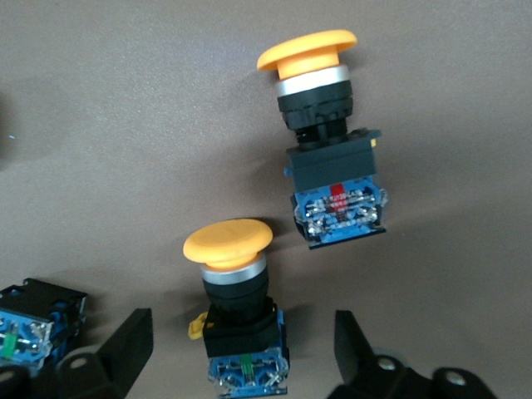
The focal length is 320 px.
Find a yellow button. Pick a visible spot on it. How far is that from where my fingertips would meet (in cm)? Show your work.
Where the fingertips would meet: at (246, 317), depth: about 16.4 cm
Yellow button: at (309, 53), depth: about 11.8 cm
Ahead = object depth - fingertip depth = 11.8 - 16.4 = -4.6 cm
Right of the fingertips: about 2.6 cm
Down from the fingertips: about -11.4 cm
Straight-line distance = sqrt(ahead^2 + right^2 + down^2) = sqrt((-4.6)^2 + 2.6^2 + (-11.4)^2) = 12.6 cm
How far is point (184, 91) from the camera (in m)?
0.15
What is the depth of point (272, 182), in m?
0.16
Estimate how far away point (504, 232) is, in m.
0.16
